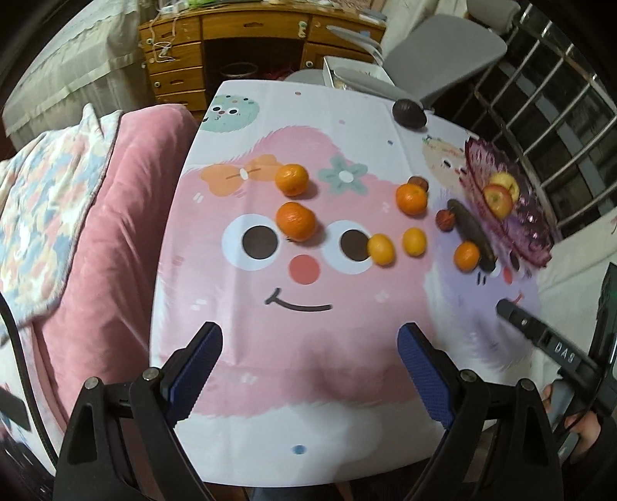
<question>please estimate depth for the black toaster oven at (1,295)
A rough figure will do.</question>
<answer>I can't see the black toaster oven here.</answer>
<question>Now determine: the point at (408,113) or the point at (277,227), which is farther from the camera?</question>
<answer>The point at (408,113)</answer>
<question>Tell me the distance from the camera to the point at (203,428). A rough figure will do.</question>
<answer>19 cm</answer>
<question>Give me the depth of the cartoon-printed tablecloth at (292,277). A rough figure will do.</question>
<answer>26 cm</answer>
